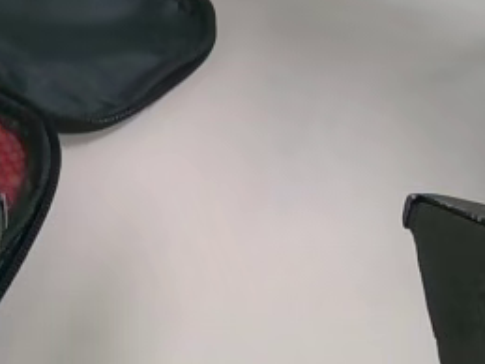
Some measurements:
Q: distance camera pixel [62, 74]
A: 0.280 metres
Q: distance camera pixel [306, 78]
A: 0.326 metres
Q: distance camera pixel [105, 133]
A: 0.272 metres
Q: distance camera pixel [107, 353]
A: 0.213 metres
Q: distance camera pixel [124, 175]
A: 0.263 metres
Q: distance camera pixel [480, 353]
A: 0.087 metres
